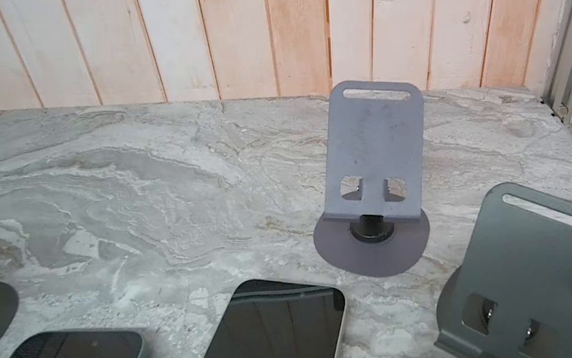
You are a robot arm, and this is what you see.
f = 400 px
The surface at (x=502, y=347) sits 17.2 cm from the camera.
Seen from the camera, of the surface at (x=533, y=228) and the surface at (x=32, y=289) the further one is the surface at (x=32, y=289).
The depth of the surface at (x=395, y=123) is 23.7 cm.
